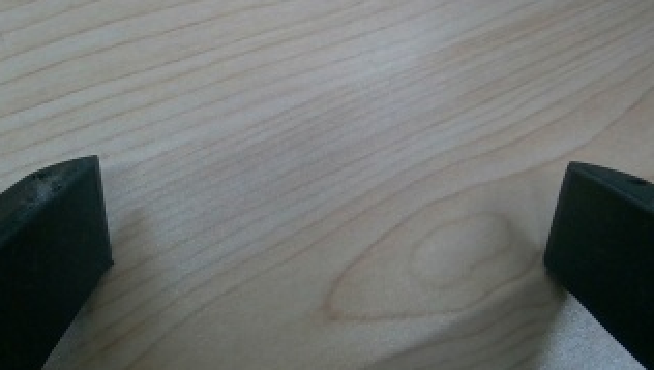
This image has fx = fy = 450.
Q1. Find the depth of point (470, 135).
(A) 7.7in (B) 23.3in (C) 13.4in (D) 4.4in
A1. (D)

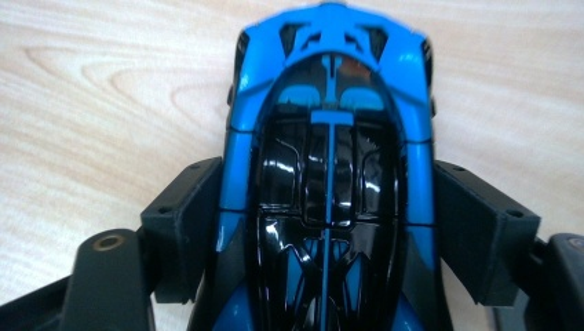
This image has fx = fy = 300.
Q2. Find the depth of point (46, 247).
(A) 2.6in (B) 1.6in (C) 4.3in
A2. (C)

